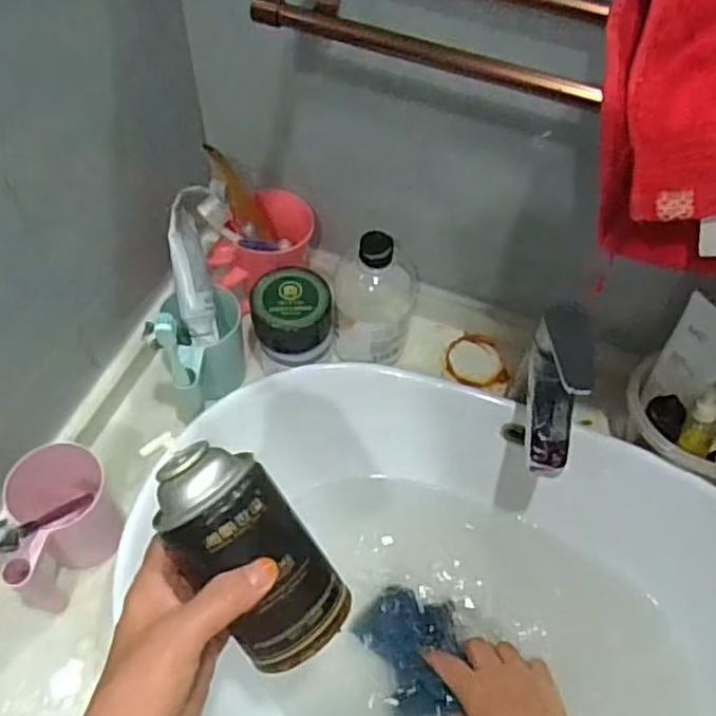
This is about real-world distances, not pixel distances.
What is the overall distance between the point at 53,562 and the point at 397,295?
39.6 cm

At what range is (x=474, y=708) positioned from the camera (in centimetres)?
56.2

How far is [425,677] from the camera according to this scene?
0.608 m

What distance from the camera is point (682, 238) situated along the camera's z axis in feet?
1.405

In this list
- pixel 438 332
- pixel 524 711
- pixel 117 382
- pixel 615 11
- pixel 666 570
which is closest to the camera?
pixel 615 11

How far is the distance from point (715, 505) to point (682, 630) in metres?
0.114

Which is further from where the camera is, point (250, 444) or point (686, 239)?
point (250, 444)

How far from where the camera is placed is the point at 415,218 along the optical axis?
2.257ft

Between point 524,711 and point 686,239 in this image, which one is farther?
point 524,711

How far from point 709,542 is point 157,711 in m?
0.488

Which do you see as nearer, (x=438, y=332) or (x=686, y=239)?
(x=686, y=239)

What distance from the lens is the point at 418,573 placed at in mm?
679

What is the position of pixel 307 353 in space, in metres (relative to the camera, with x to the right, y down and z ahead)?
(-0.048, -0.005, 0.682)

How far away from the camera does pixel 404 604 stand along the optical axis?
2.154 feet

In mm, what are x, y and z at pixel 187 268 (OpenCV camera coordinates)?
(-154, -80, 638)

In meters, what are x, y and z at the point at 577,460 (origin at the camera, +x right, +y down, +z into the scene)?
(0.208, 0.098, 0.671)

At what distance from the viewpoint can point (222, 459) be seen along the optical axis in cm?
37.5

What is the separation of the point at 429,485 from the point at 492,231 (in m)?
0.253

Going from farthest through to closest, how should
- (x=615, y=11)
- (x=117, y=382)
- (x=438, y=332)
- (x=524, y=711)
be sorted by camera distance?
(x=438, y=332) → (x=117, y=382) → (x=524, y=711) → (x=615, y=11)

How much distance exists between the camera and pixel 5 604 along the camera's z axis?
0.591 meters

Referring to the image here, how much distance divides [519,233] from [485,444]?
0.202m

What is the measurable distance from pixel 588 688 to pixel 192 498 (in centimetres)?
46.1

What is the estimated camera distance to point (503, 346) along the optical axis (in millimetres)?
757
